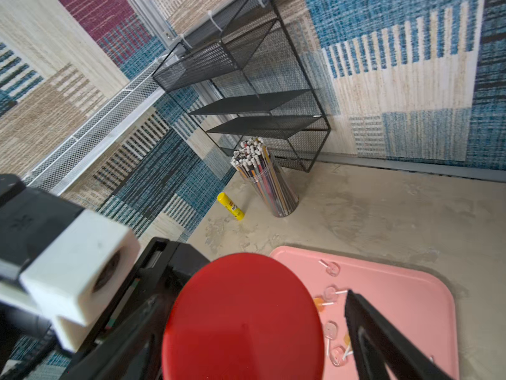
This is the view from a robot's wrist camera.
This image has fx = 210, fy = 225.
Could you tell me how far to the left or right the round red plastic lid near <245, 319> is from the fingers? left 5 mm
